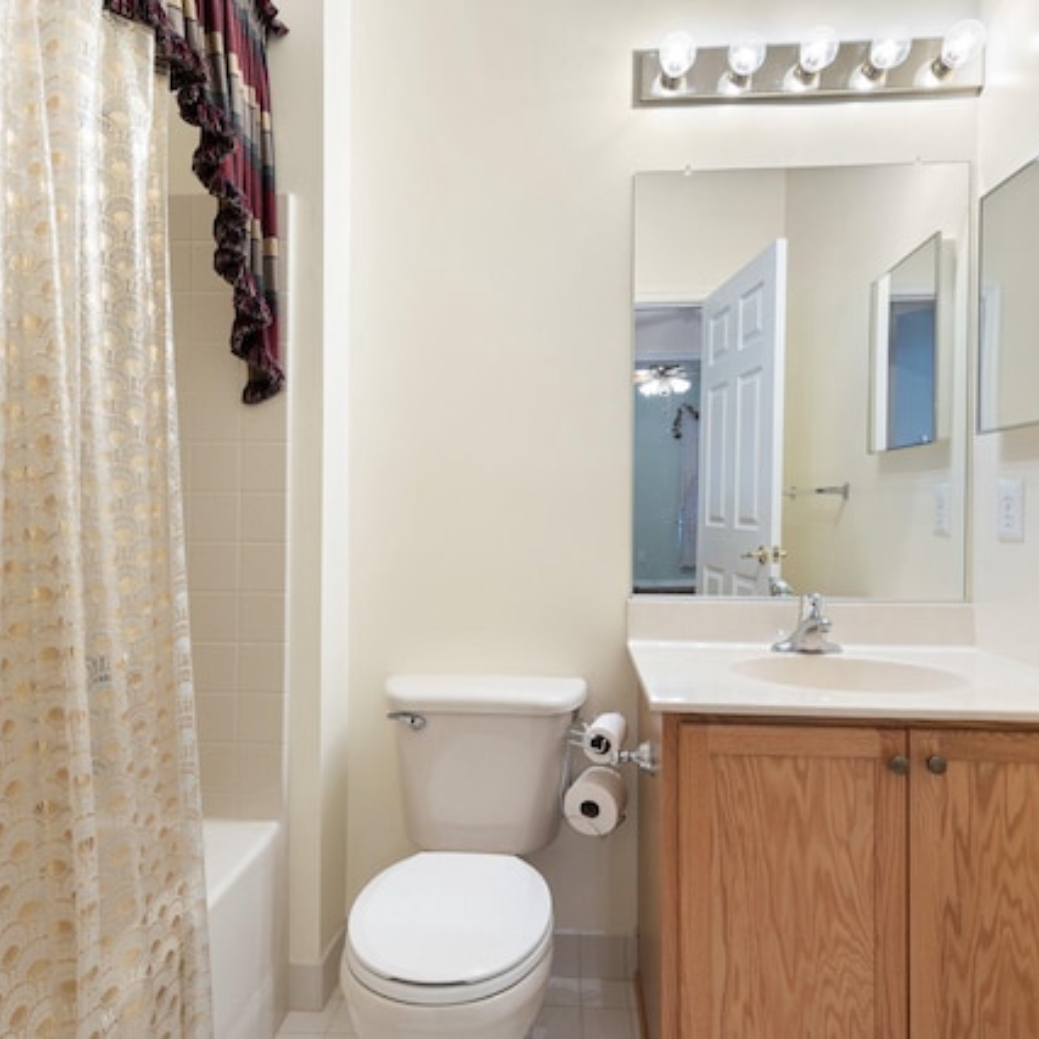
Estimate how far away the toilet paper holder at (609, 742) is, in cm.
150.4
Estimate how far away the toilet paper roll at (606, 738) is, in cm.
149.9
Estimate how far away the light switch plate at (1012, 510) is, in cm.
154.0
